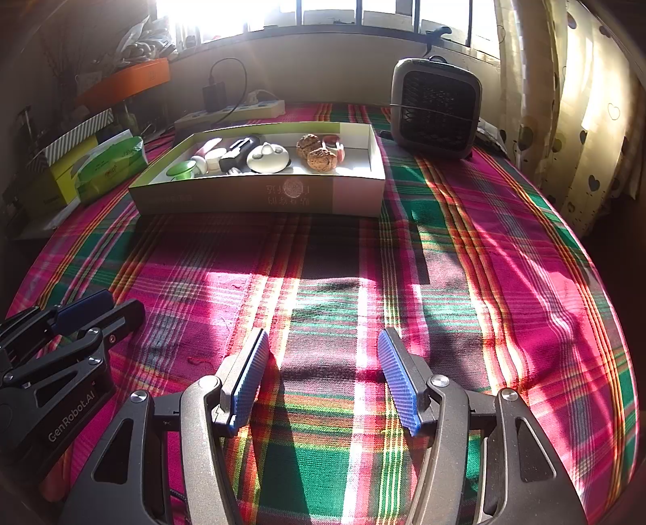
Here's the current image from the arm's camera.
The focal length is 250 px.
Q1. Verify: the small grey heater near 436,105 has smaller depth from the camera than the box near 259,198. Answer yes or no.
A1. No

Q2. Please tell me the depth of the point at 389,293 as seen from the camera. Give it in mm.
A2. 145 millimetres

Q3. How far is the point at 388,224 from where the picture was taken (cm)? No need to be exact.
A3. 19 centimetres

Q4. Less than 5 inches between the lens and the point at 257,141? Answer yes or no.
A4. No

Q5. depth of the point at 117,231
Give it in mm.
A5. 197 millimetres

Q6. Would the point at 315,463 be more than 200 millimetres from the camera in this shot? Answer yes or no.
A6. No

